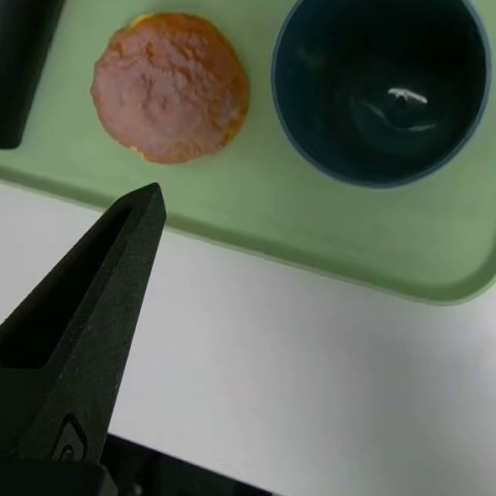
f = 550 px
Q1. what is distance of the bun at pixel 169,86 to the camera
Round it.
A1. The bun at pixel 169,86 sits about 9 inches away.

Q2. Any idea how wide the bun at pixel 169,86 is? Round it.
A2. Approximately 3 inches.

